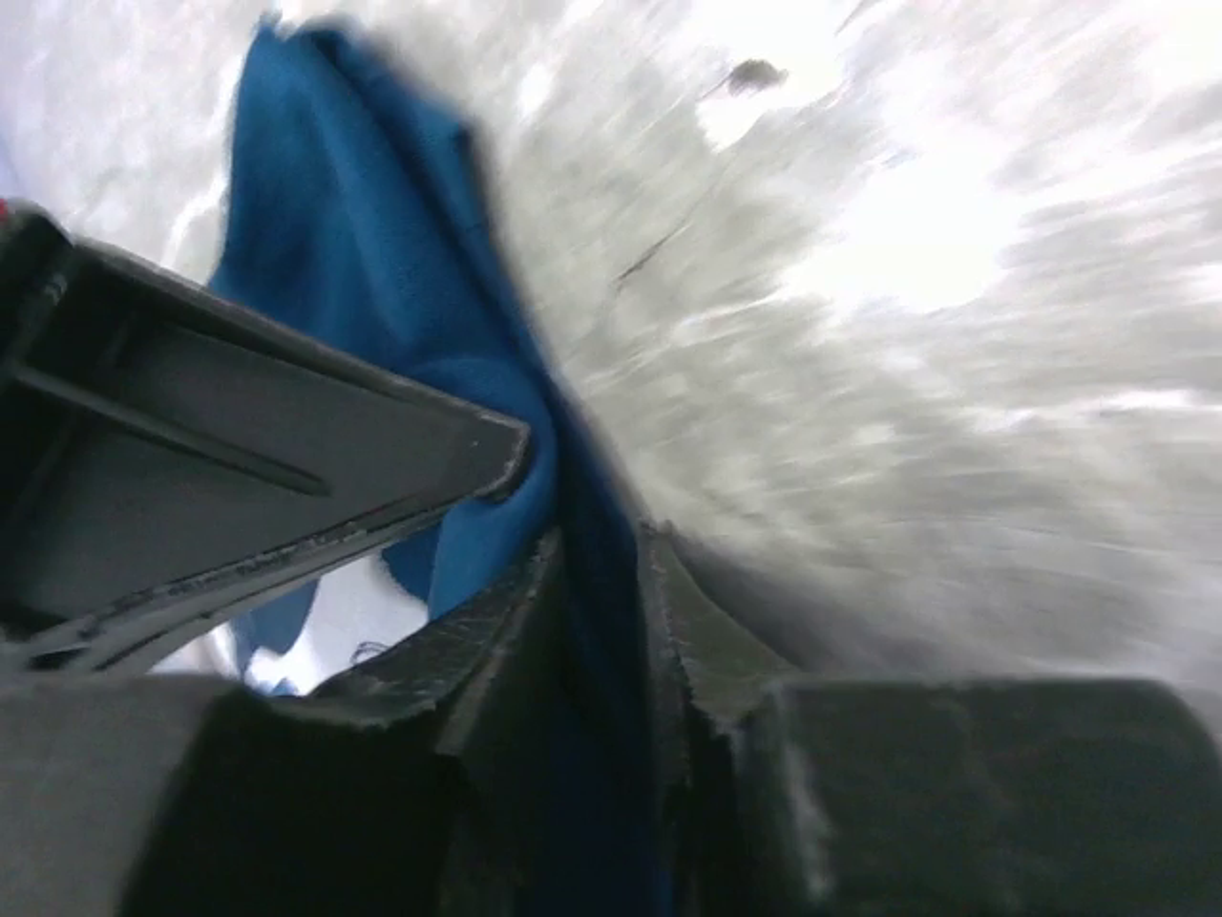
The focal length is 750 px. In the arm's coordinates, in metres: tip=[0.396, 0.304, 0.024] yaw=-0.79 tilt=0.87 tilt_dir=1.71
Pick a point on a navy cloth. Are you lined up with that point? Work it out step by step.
Navy cloth: pixel (358, 239)
Where the gripper would land if lowered straight down: (610, 541)
Offset right in the image ≈ -0.065 m
Offset up in the image ≈ 0.055 m
Image right, in the arm's axes = (cos(yaw), sin(yaw)) = (cos(-0.79), sin(-0.79)) = (0.704, -0.710)
Image up, in the arm's axes = (-sin(yaw), cos(yaw)) = (0.710, 0.704)
Move = offset right × image right + offset up × image up = -0.065 × (0.704, -0.710) + 0.055 × (0.710, 0.704) = (-0.007, 0.085) m
New position = tip + move = (0.396, 0.304) + (-0.007, 0.085) = (0.389, 0.389) m
Distance to move = √((-0.007)² + 0.085²) = 0.085 m
Lined up (within 0.02 m)? 0.085 ≥ 0.02, so no
